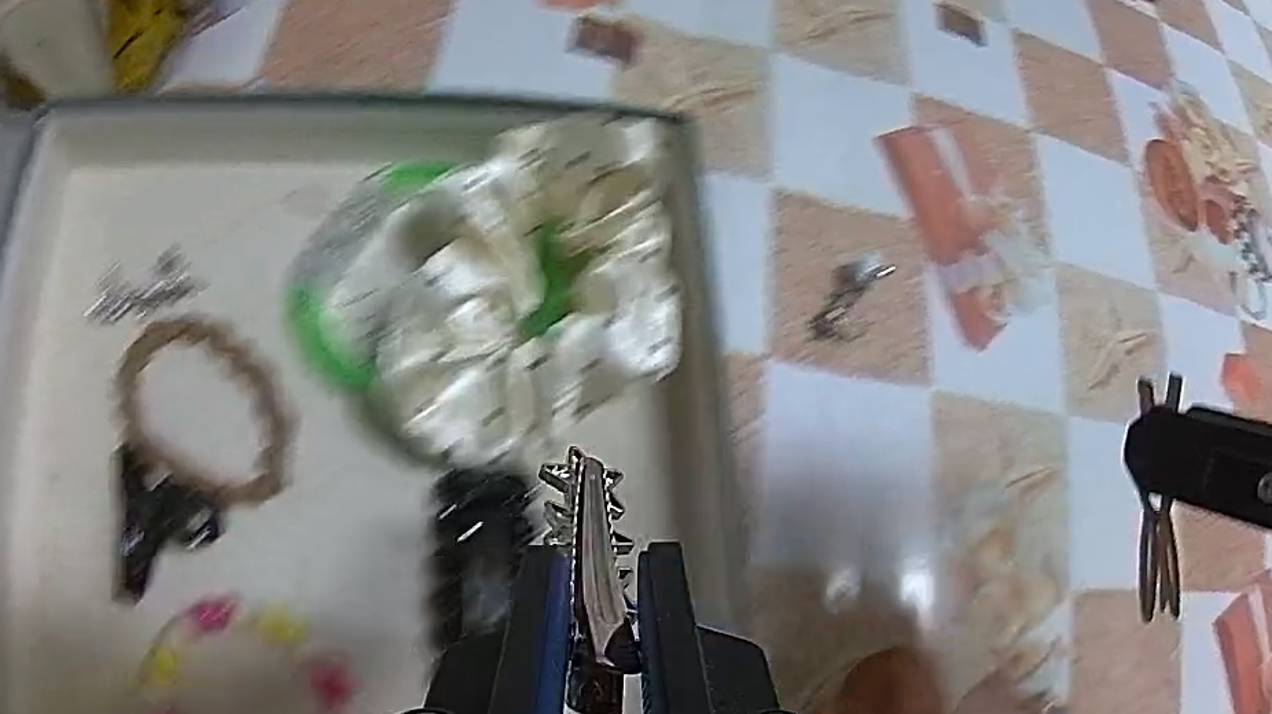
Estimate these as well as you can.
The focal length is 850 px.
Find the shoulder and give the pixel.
Not in the image.

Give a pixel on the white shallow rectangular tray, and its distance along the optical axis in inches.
(19, 293), 8.2 in

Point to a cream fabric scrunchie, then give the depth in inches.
(519, 293), 8.9 in

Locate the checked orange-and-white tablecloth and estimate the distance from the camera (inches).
(870, 56), 13.0 in

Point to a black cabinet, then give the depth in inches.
Not in this picture.

